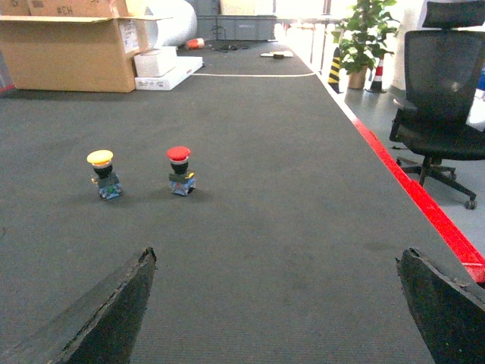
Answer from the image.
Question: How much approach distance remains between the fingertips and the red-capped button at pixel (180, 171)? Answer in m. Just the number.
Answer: 0.380

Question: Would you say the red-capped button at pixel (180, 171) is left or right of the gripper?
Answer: left

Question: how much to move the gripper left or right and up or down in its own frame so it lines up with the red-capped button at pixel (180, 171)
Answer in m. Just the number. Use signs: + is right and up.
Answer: (-0.128, -0.160)

